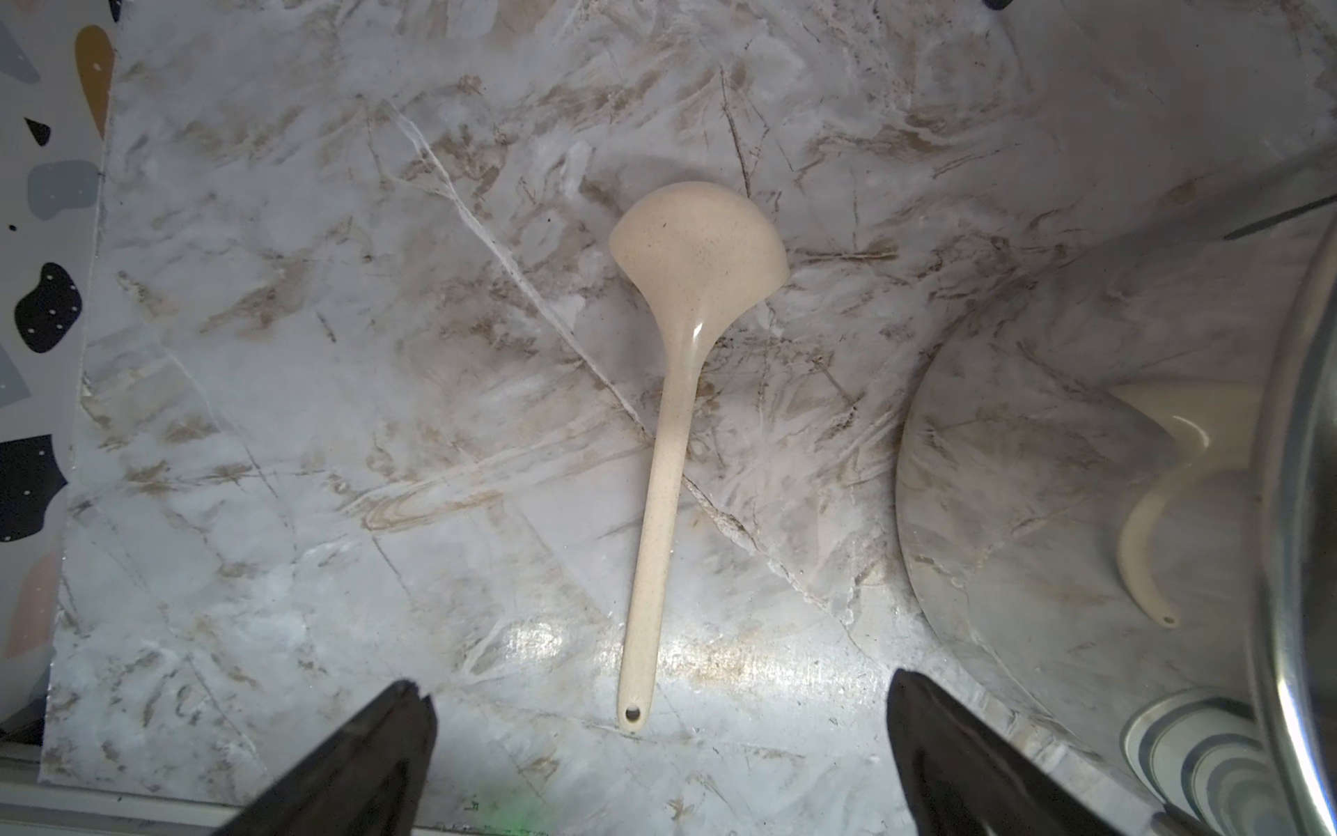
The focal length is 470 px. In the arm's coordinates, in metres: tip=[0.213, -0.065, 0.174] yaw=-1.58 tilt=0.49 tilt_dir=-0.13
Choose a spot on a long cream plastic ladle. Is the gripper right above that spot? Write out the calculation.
Long cream plastic ladle: pixel (669, 435)
Where the gripper would land: (643, 546)
Gap right in the picture ≈ 0.012 m
Gap up in the picture ≈ 0.053 m
Picture right, in the arm's axes = (cos(yaw), sin(yaw)) = (cos(-1.58), sin(-1.58)) = (-0.009, -1.000)
Picture up, in the arm's axes = (-sin(yaw), cos(yaw)) = (1.000, -0.009)
Move = gap right * picture right + gap up * picture up = 0.012 * (-0.009, -1.000) + 0.053 * (1.000, -0.009) = (0.053, -0.012) m
Target = tip + move = (0.213, -0.065) + (0.053, -0.012) = (0.266, -0.077) m
Distance to move = sqrt(0.053^2 + (-0.012)^2) = 0.054 m
Lined up (within 0.02 m)? 0.054 >= 0.02, so no
